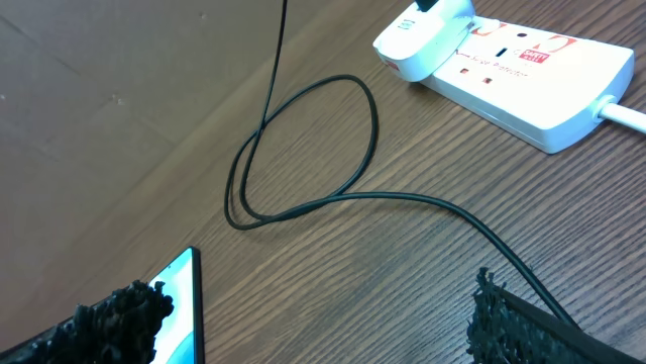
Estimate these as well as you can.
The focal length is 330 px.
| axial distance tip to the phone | 12.9 cm. |
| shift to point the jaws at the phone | Left 12.2 cm, down 16.8 cm. |
